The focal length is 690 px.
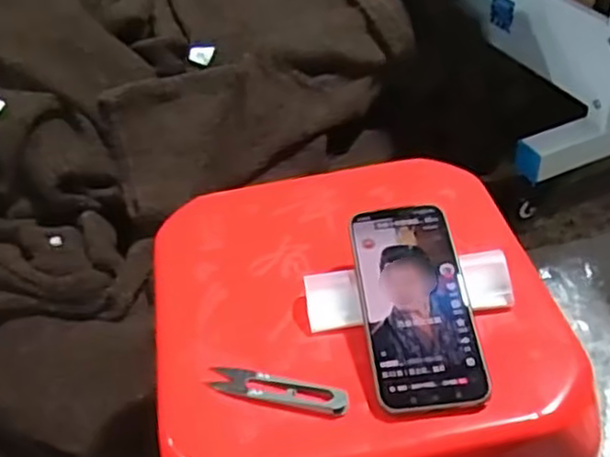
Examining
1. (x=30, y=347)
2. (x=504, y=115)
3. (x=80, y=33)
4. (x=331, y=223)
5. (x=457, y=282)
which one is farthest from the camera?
(x=504, y=115)

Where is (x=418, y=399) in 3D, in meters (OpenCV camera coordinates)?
(0.075, 0.113, 0.460)

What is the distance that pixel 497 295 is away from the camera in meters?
0.52

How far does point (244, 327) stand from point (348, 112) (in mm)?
610

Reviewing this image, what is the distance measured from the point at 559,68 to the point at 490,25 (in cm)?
20.6

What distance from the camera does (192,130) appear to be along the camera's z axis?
957 millimetres

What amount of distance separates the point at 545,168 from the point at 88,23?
817 millimetres

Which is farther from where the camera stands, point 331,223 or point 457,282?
point 331,223

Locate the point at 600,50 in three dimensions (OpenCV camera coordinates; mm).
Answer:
(505, -305, 1200)

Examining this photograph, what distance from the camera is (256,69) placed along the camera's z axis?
101.9 cm

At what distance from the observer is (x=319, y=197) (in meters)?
0.63

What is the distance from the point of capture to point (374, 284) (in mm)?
507

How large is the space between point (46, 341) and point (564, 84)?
1.03 meters

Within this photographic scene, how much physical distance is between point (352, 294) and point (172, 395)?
150mm

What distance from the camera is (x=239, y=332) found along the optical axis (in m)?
0.52

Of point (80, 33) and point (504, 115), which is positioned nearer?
point (80, 33)

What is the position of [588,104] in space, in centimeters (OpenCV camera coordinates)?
(51.3, -22.5, 126.8)

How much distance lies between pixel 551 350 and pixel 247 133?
613 mm

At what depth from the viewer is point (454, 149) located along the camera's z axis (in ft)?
4.12

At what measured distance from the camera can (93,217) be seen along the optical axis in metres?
0.92

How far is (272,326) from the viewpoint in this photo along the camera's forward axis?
52.7 centimetres

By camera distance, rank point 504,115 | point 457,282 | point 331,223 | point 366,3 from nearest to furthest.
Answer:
1. point 457,282
2. point 331,223
3. point 366,3
4. point 504,115

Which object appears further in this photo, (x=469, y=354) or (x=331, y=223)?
(x=331, y=223)
